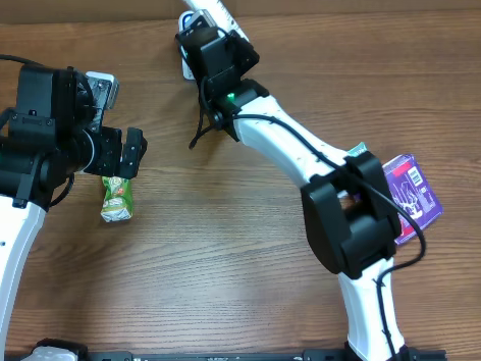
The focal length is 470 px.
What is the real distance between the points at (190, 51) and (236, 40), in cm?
12.2
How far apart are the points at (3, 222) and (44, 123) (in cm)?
11.7
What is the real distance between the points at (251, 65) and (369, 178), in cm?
35.7
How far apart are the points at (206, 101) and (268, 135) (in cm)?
14.4
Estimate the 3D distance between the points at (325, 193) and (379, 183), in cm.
6.7
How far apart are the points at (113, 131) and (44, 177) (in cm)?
16.7
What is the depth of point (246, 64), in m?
0.804
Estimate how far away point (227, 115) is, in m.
0.664
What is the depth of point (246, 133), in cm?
64.8
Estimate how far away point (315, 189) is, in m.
0.511
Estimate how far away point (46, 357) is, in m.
0.628
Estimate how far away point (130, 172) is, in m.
0.616
